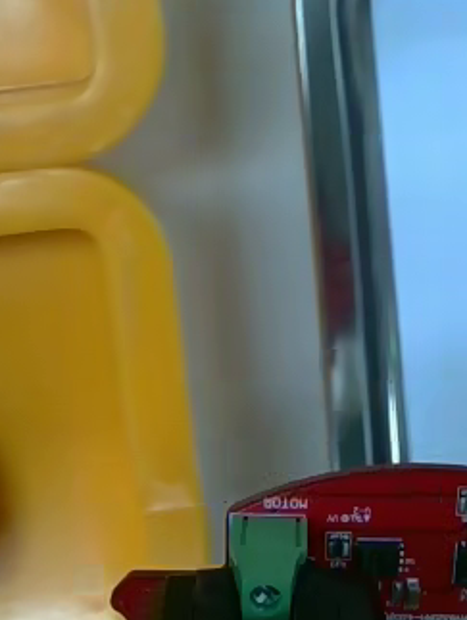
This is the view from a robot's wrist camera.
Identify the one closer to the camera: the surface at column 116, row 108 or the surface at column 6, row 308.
The surface at column 116, row 108.

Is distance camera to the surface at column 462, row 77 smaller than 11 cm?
Nope.

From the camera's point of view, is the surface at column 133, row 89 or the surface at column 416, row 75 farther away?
The surface at column 416, row 75.

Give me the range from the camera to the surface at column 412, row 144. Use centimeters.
About 24.5 cm.

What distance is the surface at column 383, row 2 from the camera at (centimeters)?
About 23.2 cm.

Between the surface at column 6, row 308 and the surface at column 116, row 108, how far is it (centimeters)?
About 10.1 cm.

